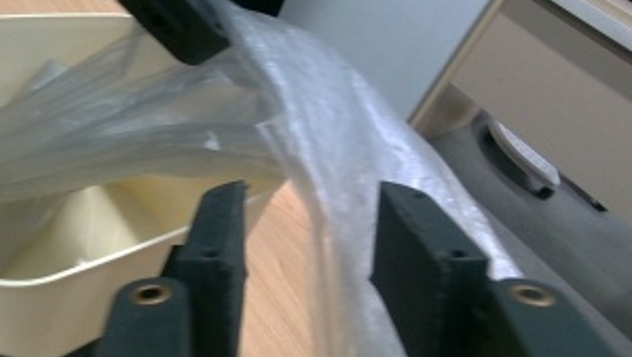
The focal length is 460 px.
3D dist the surface at (36, 235) to the surface at (628, 11) (metres) = 1.5
farther from viewpoint the surface at (628, 11) vs the surface at (493, 216) = surface at (493, 216)
the surface at (413, 17) range from camera (metres) = 1.6
measured depth of the surface at (482, 121) (metres) = 2.2
